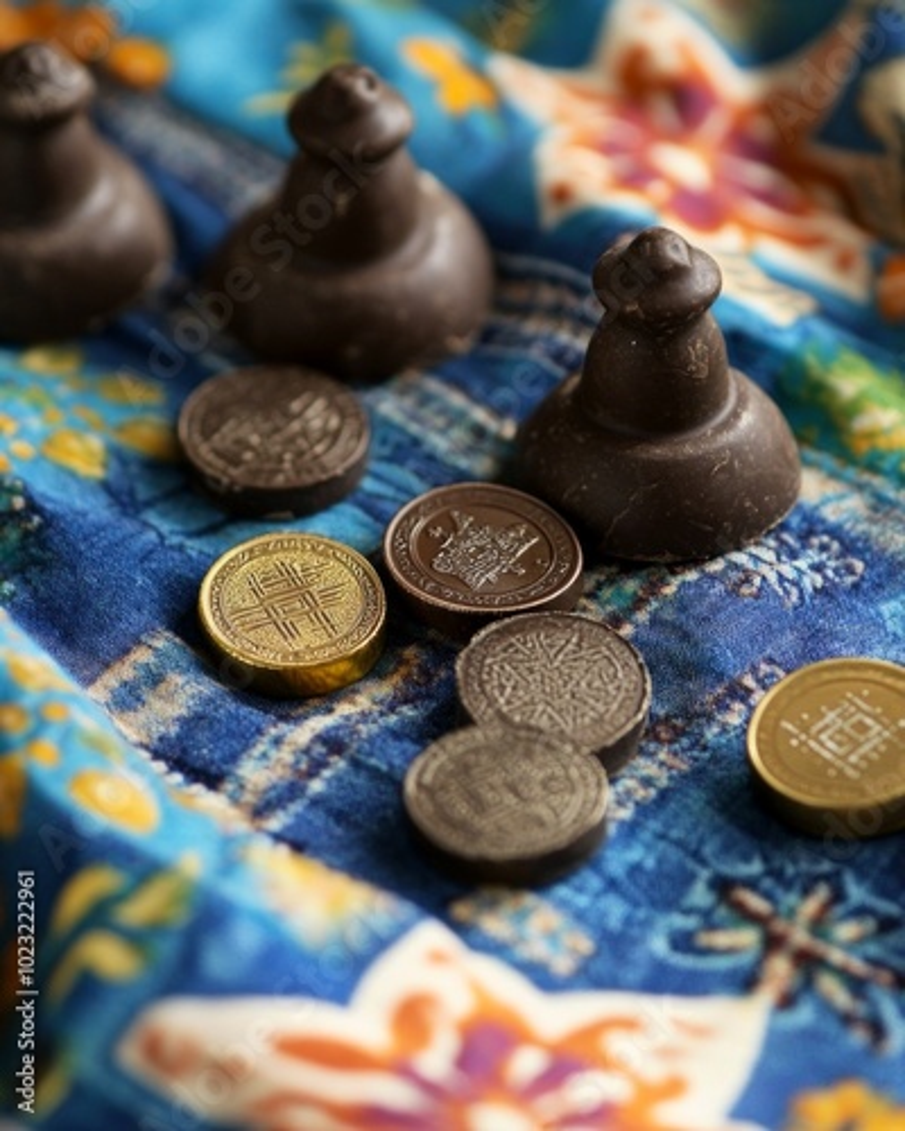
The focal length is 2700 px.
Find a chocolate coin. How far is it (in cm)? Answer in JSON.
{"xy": [507, 804], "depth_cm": 33.3}
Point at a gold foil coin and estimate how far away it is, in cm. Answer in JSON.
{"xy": [295, 614], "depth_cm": 36.2}
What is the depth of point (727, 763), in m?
0.350
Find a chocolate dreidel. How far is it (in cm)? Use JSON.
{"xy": [659, 419], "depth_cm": 36.7}
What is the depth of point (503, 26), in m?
0.459
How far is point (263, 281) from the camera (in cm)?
40.4
